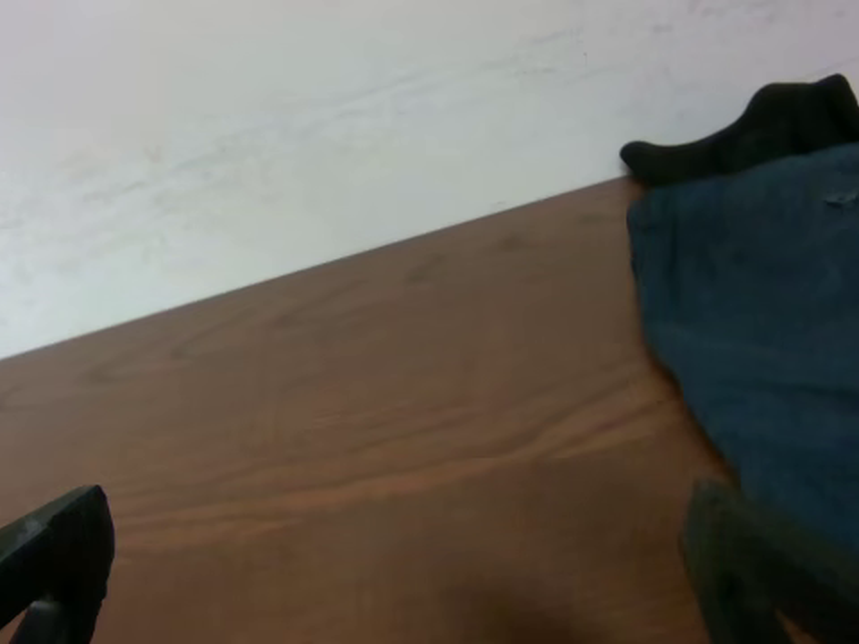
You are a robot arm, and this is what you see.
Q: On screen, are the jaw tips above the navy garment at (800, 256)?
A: no
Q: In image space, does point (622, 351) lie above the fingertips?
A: yes
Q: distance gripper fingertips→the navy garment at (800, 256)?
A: 31.7 cm
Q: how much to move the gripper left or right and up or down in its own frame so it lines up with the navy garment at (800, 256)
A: 21.9 cm right / 2.7 cm down
